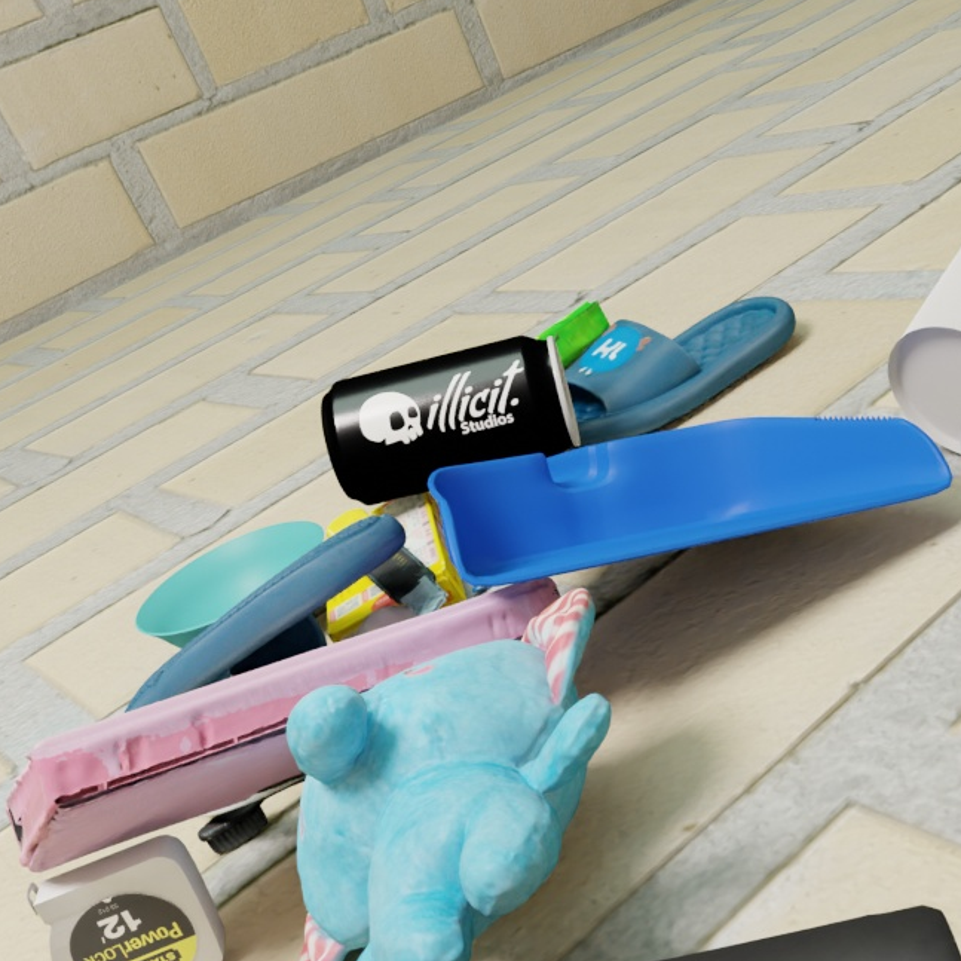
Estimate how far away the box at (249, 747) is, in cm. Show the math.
Edges: (14, 786), (550, 604)
True size across the line of sight ≈ 23.6 cm
Size in the image = √((550 - 14)² + (786 - 604)²) = 566 px
Focal length ≈ 1360 px
Depth = focal length × true size / size in the image = 1360 × 23.6 / 566 = 56.7 cm
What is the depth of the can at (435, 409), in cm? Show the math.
Edges: (327, 450), (569, 389)
True size across the line of sight ≈ 15.4 cm
Size in the image = √((569 - 327)² + (450 - 389)²) = 250 px
Depth = focal length × true size / size in the image = 1360 × 15.4 / 250 = 83.8 cm
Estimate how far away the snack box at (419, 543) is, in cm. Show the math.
Edges: (324, 632), (466, 585)
True size across the line of sight ≈ 8.9 cm
Size in the image = √((466 - 324)² + (632 - 585)²) = 150 px
Depth = focal length × true size / size in the image = 1360 × 8.9 / 150 = 80.7 cm
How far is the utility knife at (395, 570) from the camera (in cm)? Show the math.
Edges: (358, 517), (427, 613)
True size across the line of sight ≈ 6.5 cm
Size in the image = √((427 - 358)² + (613 - 517)²) = 118 px
Depth = focal length × true size / size in the image = 1360 × 6.5 / 118 = 74.9 cm
